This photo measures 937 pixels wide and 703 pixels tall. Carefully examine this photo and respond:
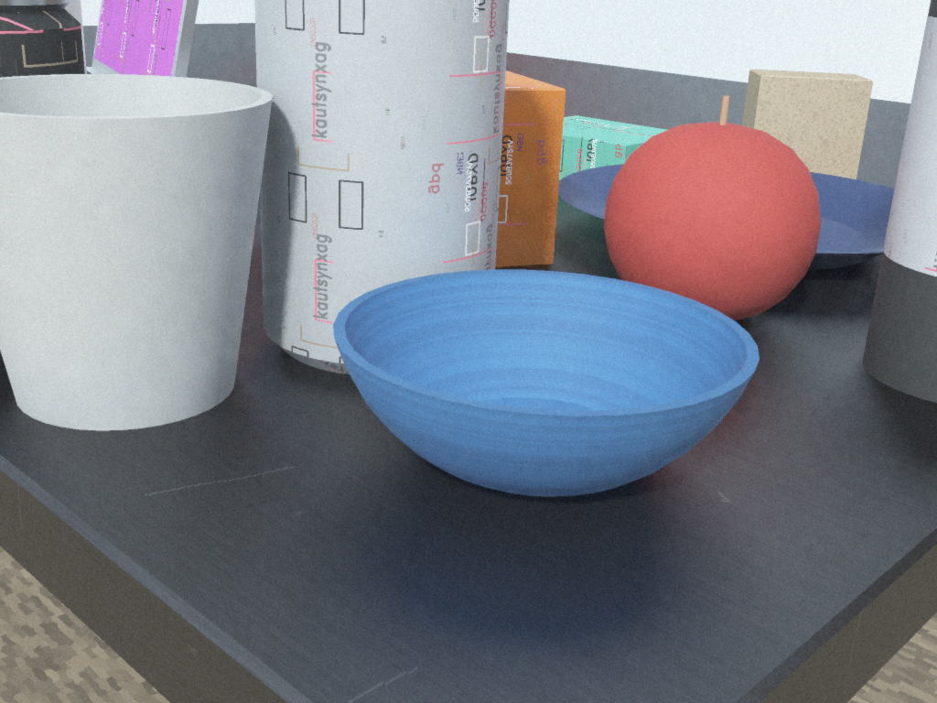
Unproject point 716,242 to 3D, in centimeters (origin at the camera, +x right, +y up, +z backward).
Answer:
(8.4, 3.7, -35.7)

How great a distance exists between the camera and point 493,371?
316 mm

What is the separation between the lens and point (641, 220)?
0.368 metres

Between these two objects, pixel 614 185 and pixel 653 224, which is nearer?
pixel 653 224

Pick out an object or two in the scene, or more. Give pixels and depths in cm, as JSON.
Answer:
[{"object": "box", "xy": [812, 115], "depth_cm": 61.3}, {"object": "cup", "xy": [125, 243], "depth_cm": 26.4}]

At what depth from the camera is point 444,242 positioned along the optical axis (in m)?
0.319

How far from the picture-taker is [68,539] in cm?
24.8

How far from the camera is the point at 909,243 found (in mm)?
331

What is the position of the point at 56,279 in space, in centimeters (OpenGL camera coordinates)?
(-10.5, 1.8, -26.6)

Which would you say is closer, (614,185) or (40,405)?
(40,405)

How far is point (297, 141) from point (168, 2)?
50.3cm

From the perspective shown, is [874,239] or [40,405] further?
[874,239]

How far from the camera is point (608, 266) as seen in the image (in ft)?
1.523

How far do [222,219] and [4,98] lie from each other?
3.35 inches

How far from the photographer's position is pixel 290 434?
29.2 cm

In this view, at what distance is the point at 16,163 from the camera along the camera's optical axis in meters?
0.252

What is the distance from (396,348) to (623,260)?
0.386 feet

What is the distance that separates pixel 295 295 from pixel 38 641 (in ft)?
3.742
